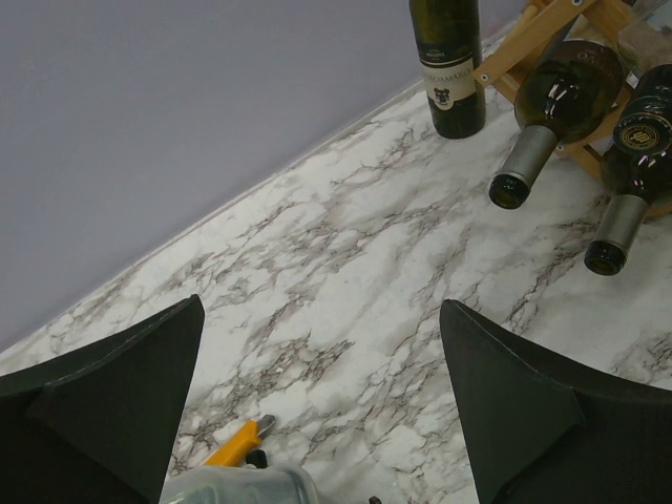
(1) Need the closer of the point at column 5, row 355 and the point at column 60, row 455 to the camera.
Solution: the point at column 60, row 455
(2) From the camera's point of view, which is nearer: the point at column 239, row 253 or the point at column 507, row 48?
Solution: the point at column 507, row 48
(3) The point at column 517, row 376 — depth?
Solution: 8.8 cm
(4) Tell me the distance between the camera and the point at column 51, row 135.
Solution: 51.4 cm
